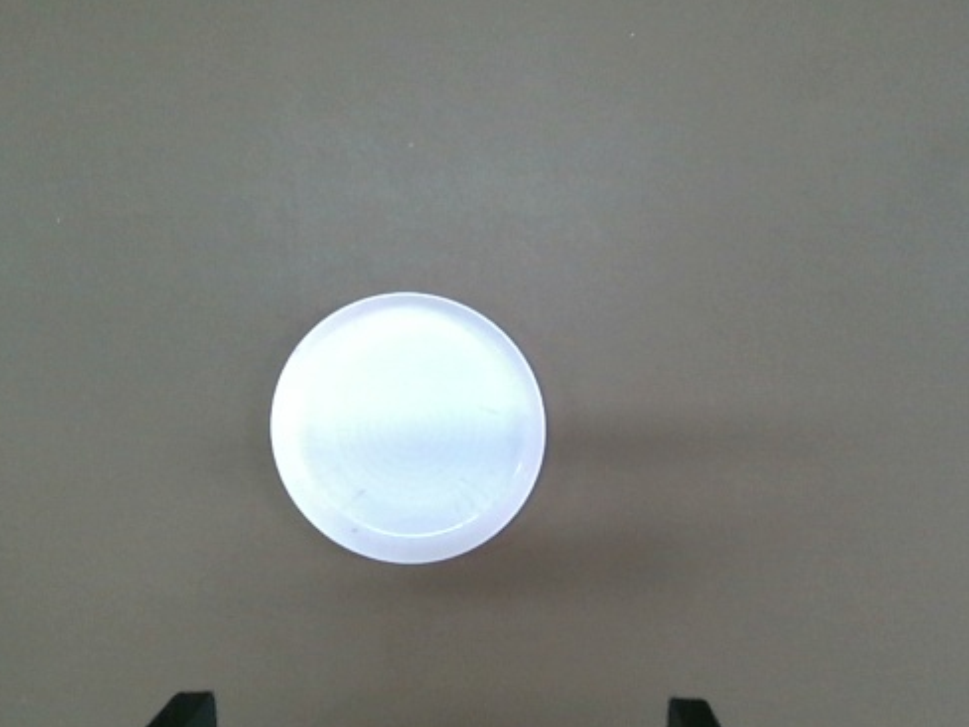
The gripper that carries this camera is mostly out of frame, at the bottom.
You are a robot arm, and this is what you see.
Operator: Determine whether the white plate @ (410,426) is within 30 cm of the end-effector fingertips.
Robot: No
